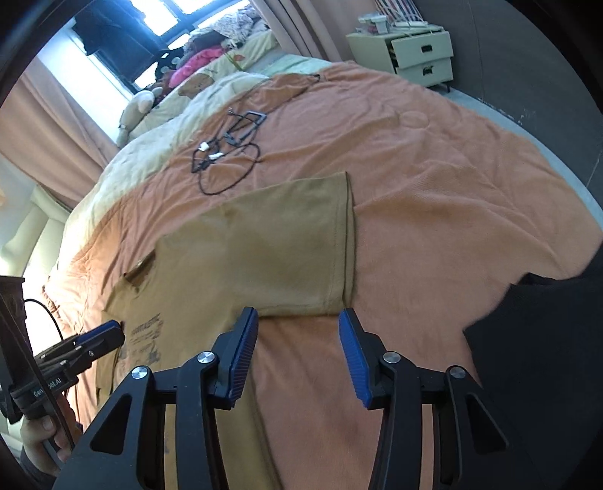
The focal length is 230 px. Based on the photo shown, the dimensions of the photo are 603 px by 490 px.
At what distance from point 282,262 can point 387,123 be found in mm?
262

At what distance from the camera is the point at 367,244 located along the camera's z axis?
238mm

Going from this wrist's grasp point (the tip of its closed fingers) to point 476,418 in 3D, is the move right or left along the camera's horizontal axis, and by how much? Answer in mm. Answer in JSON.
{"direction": "right", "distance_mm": 56}

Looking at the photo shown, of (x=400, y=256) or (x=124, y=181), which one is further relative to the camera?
(x=124, y=181)

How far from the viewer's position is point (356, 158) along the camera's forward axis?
306 mm

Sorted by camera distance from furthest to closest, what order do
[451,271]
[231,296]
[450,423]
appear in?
[231,296] > [451,271] > [450,423]

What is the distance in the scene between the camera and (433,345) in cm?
16.5

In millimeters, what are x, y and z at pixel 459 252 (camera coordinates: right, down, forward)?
(143, -6, 185)

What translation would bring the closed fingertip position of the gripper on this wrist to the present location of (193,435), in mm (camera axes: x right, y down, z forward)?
(-29, 9, -83)

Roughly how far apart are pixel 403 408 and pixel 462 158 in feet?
0.938

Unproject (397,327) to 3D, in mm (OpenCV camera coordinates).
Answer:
(81, 57, 187)

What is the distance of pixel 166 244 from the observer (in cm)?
43.6

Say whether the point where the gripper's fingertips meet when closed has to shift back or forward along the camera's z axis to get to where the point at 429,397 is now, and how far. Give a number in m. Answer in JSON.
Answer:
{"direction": "back", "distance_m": 0.062}

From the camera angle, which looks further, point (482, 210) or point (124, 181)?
point (124, 181)

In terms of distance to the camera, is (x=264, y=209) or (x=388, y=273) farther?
(x=264, y=209)

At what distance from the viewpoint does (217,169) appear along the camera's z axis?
0.477 metres

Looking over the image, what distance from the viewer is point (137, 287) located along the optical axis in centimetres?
43.3

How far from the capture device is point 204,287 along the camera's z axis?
323mm

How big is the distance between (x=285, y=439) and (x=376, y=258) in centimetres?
19.1

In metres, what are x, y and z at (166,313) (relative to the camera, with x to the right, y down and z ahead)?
(-0.211, 0.086, 0.342)

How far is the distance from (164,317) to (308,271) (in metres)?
0.251

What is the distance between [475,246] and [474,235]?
0.011m

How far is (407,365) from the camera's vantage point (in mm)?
75

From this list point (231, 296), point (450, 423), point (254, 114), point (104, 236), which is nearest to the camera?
point (450, 423)

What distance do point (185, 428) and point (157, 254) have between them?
471 mm

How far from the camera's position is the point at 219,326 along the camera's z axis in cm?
27.2

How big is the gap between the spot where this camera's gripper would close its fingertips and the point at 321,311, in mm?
99
